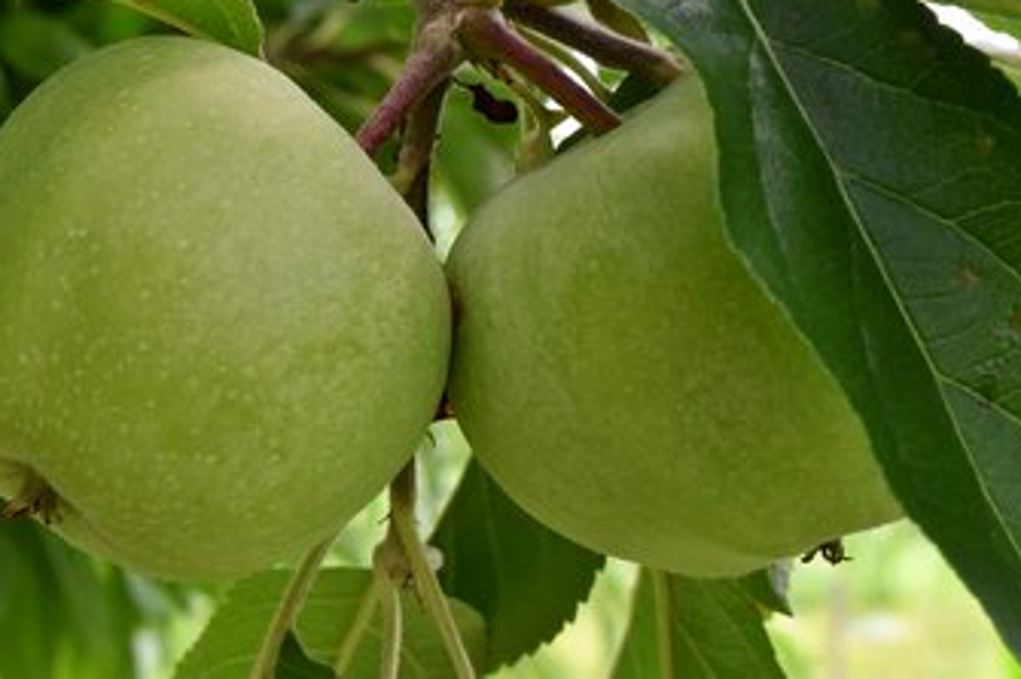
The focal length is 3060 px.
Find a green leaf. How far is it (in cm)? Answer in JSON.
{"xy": [510, 567], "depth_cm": 50.9}
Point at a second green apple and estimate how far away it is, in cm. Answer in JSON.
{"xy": [650, 366], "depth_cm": 37.6}
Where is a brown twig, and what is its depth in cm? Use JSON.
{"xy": [598, 41], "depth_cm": 43.4}
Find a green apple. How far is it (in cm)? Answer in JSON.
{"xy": [184, 312], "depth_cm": 37.1}
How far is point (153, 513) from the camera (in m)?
0.380
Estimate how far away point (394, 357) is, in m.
0.384
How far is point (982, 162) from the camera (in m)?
0.372
